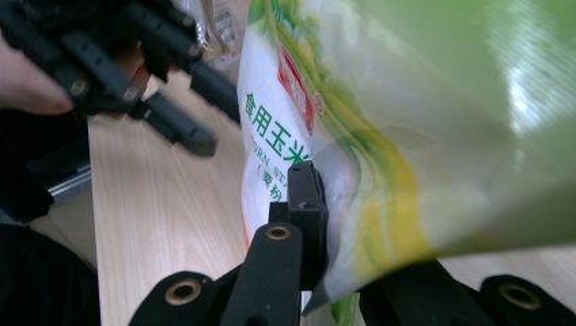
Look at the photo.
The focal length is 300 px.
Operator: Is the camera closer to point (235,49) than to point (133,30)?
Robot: no
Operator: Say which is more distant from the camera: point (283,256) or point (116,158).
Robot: point (116,158)
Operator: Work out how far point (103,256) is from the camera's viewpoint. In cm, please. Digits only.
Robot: 23.3
